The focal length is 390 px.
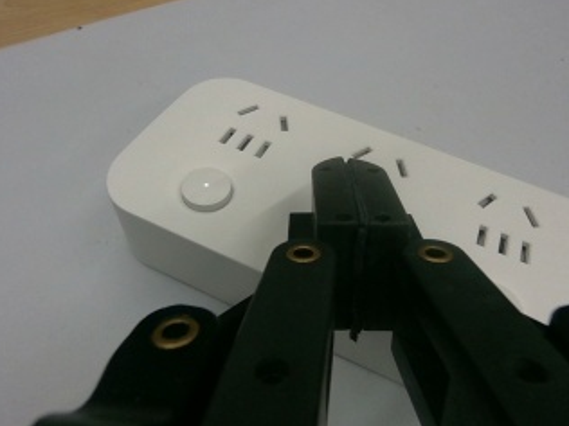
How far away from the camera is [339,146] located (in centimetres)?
13.2

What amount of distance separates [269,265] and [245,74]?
0.154m

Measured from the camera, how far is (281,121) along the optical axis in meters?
0.140

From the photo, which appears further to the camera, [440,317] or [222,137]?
[222,137]

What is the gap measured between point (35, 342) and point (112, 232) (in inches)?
1.63

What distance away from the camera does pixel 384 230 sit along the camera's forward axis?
0.260 ft

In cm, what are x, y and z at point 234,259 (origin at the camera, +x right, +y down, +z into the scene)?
(-1.3, 1.3, 10.6)

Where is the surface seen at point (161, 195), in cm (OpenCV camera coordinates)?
(-3.6, -0.5, 11.7)

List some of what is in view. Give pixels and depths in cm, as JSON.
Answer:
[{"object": "round button", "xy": [206, 189], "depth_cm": 11.7}]

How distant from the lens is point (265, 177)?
0.403 ft

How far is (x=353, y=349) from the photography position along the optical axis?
11.0 centimetres

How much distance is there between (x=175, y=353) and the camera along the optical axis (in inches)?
2.29

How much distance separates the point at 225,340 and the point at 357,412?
67mm

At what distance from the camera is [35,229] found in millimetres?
147

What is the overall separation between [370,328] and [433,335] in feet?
0.078

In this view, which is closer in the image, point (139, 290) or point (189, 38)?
point (139, 290)

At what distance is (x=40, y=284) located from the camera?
0.134 metres

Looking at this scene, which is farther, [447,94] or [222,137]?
[447,94]
